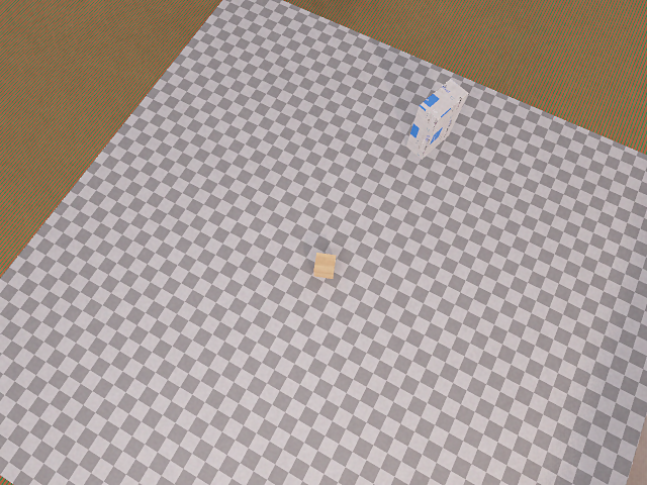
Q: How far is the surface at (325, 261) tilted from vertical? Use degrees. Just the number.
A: 90
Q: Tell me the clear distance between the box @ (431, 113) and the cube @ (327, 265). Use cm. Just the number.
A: 20
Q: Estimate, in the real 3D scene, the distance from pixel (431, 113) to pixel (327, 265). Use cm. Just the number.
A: 23
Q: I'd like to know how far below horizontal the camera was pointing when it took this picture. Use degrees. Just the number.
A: 71
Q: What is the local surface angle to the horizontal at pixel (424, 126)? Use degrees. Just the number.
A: 90
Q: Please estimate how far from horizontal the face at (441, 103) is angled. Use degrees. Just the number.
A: 0
